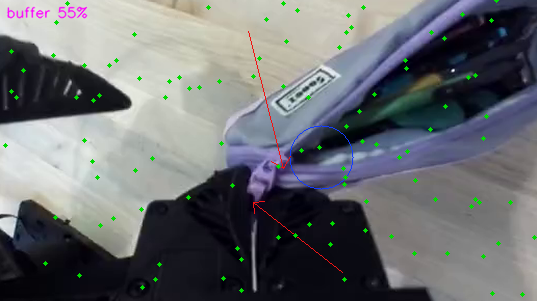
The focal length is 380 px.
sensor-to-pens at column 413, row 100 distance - 196 mm
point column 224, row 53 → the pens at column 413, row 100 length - 215 mm
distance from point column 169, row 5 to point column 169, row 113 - 110 mm
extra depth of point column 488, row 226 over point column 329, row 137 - 94 mm
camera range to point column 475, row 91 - 198 mm
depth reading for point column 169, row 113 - 393 mm
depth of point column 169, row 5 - 384 mm
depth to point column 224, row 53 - 364 mm
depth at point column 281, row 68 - 343 mm
